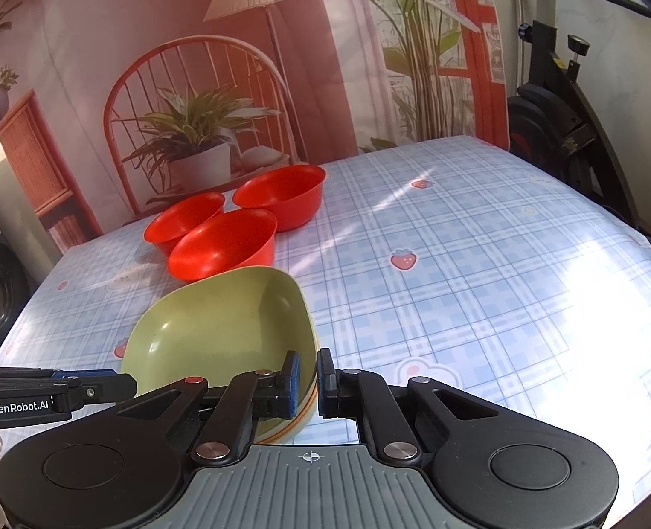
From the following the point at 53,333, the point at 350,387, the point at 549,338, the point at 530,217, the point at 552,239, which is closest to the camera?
the point at 350,387

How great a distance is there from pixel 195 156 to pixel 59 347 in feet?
1.521

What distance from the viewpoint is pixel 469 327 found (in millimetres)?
219

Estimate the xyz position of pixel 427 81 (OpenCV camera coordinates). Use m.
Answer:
(0.220, -0.390, 0.573)

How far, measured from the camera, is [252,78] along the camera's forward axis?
536 millimetres

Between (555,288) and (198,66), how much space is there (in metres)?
0.660

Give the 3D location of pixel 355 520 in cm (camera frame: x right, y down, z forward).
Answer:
(0.5, 3.9, 3.7)

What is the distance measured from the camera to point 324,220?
1.265ft

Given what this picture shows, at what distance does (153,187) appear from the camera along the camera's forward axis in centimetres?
63.6

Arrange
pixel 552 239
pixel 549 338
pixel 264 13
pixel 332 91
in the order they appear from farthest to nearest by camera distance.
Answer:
pixel 332 91 > pixel 264 13 > pixel 552 239 > pixel 549 338

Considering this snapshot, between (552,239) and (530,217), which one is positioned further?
(530,217)

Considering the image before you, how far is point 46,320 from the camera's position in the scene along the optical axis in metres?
0.359

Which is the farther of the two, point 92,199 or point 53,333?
point 92,199

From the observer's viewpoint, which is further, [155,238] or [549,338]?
[155,238]

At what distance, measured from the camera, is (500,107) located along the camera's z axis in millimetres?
604

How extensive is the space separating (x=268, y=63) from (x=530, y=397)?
0.643 m

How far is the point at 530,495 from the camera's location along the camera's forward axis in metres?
0.036

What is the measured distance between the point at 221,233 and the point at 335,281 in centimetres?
14.4

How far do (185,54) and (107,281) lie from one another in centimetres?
44.6

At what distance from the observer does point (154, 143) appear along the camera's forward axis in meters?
0.575

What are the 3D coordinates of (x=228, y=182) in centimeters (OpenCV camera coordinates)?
(-20.9, -18.0, 65.6)

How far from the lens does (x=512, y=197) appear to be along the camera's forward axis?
34.0 centimetres

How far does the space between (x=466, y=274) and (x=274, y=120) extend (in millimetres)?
508
